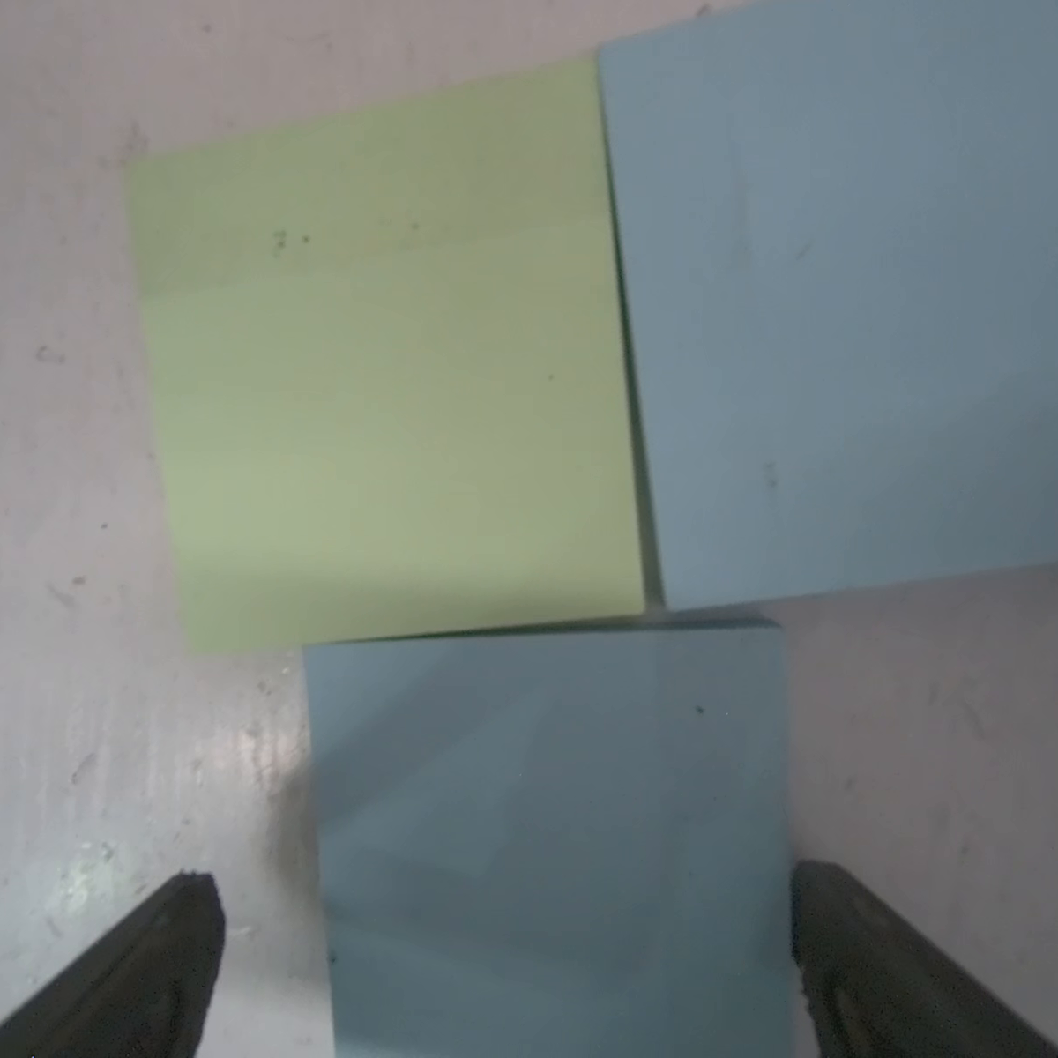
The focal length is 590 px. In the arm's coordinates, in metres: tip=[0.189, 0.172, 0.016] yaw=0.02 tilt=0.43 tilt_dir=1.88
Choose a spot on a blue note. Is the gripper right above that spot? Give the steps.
Blue note: at (554, 779)
Spot straight below the gripper: (480, 888)
Gap right in the image: about 0.011 m
Gap up in the image: about 0.018 m
Image right, in the arm's axes = (cos(yaw), sin(yaw)) = (cos(0.02), sin(0.02)) = (1.000, 0.020)
Image up, in the arm's axes = (-sin(yaw), cos(yaw)) = (-0.020, 1.000)
Move = gap right * image right + gap up * image up = 0.011 * (1.000, 0.020) + 0.018 * (-0.020, 1.000) = (0.011, 0.018) m
Target = tip + move = (0.189, 0.172) + (0.011, 0.018) = (0.200, 0.190) m
Length of the move = sqrt(0.011^2 + 0.018^2) = 0.021 m
Lined up (within 0.02 m)? 0.021 >= 0.02, so no
